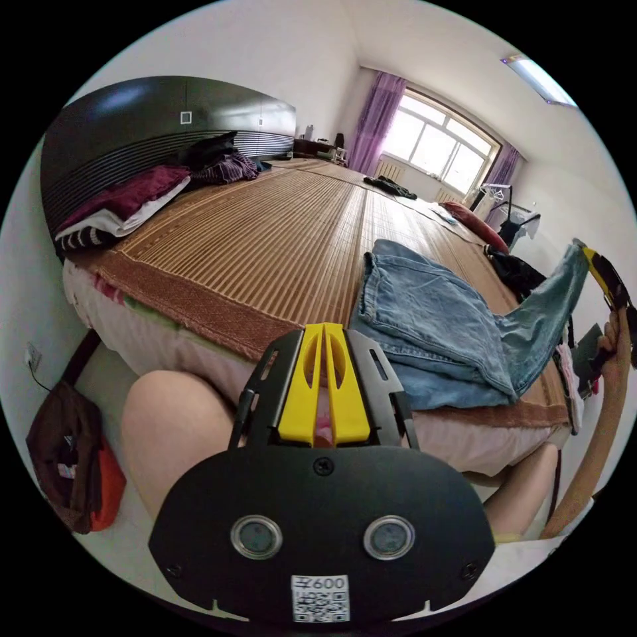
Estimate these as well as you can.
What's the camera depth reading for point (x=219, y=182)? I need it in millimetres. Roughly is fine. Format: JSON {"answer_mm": 530}
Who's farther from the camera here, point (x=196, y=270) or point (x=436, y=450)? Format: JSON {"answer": "point (x=196, y=270)"}
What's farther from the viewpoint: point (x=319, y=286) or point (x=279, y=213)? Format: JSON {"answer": "point (x=279, y=213)"}
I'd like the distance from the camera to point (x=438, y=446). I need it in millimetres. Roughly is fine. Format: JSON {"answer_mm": 200}
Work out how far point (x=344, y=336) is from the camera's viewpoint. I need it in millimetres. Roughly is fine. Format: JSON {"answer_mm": 112}
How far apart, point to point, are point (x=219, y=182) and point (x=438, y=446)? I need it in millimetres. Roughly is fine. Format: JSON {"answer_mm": 967}
